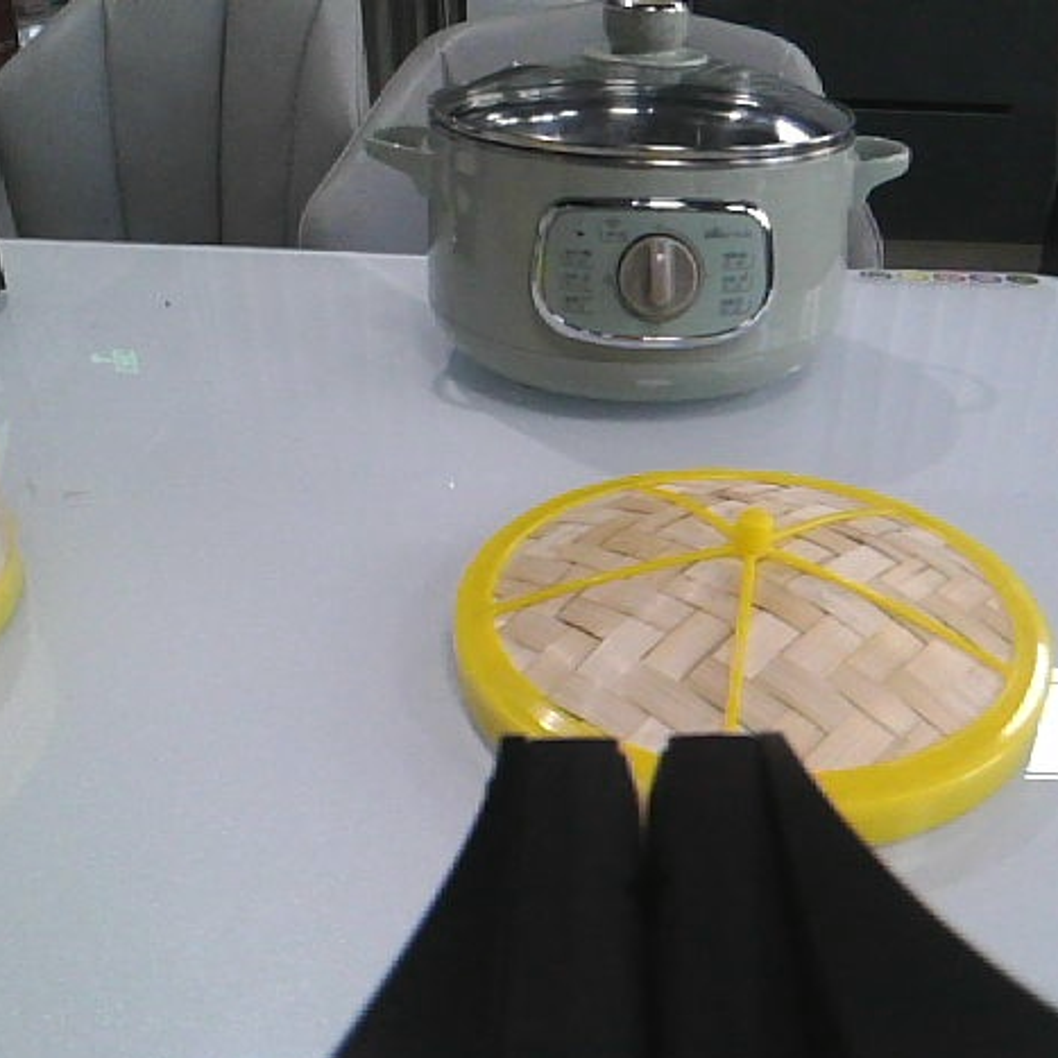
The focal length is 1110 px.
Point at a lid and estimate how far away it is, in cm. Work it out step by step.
Position in the image: (646, 610)
Endpoints: (470, 568), (1040, 708)
Span in the image = √((1040 − 470)² + (708 − 568)²) = 587 px
True span ≈ 21.2 cm
Depth = focal length × true span / span in the image = 1110 × 21.2 / 587 = 40.1 cm
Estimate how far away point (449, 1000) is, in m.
0.076
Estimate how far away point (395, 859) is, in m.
0.330
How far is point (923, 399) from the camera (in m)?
0.655
